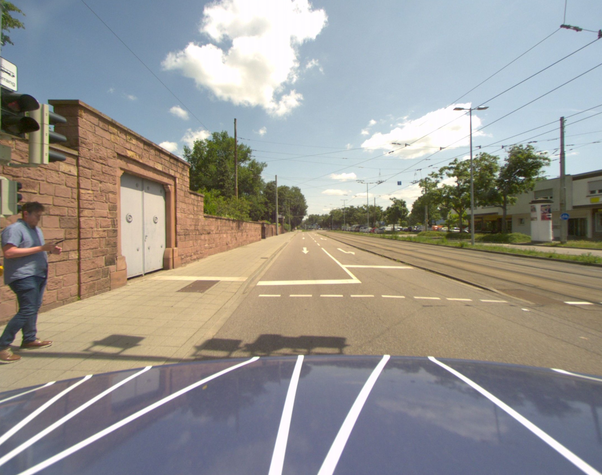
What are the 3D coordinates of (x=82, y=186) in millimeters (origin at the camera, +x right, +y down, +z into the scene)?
(-4412, -1027, 5080)

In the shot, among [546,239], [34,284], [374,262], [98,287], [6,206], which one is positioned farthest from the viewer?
[546,239]

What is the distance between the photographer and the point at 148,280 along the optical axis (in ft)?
24.9

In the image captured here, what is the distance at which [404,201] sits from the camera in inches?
2428

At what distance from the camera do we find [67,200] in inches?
189

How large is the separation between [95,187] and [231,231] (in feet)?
34.3

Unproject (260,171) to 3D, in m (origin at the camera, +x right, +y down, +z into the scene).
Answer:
(-7.95, -12.91, 49.41)

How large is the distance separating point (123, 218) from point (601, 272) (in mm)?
15865

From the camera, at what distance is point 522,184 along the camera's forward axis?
2915 cm

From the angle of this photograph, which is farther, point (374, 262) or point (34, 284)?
point (374, 262)

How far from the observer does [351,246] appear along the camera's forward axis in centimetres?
2324

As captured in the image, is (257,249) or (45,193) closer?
(45,193)

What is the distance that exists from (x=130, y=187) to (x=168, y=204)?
1.69m

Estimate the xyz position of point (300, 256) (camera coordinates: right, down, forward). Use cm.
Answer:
(-5, 108, 1444)

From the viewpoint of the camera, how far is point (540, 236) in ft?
77.2

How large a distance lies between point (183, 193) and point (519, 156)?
32438mm

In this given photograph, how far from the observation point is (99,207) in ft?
18.1

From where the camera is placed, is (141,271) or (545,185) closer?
(141,271)

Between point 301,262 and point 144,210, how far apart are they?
688 cm

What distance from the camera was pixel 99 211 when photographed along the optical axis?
5519 mm

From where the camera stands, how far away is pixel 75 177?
4.92m

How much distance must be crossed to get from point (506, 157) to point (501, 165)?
40.2 inches

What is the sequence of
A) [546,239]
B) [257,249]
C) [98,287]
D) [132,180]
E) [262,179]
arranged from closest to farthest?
1. [98,287]
2. [132,180]
3. [257,249]
4. [546,239]
5. [262,179]
